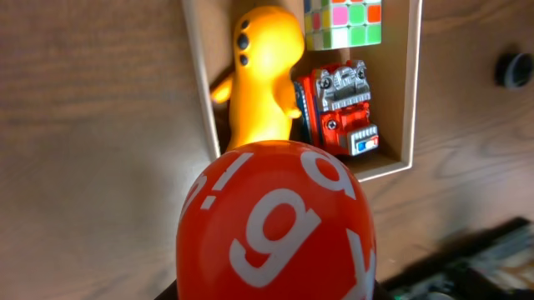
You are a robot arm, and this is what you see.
Where do I need to move, side to side and up and down, to be pointing at the multicoloured cube at (342, 21)?
(a) right: 6.7 cm, down: 7.0 cm
(b) left: 6.7 cm, up: 7.0 cm
(c) right: 6.7 cm, up: 7.0 cm
(d) left: 6.7 cm, down: 7.0 cm
c
Where is the red car at (340, 132) left-right relative to the gripper fingers, and how far?
(a) right: 7.0 cm
(b) left: 7.0 cm
a
How far in front of the tool tip does the multicoloured cube at (342, 21) sit along the approach axis, ignoring sideways offset?
(a) 20.4 cm
(b) 10.6 cm
a
How much further along its pointing direction must the tool tip go to reach the level of the red car at (340, 132)?
(a) 81.6 cm
(b) 8.4 cm
(c) 38.3 cm
(d) 18.0 cm
d
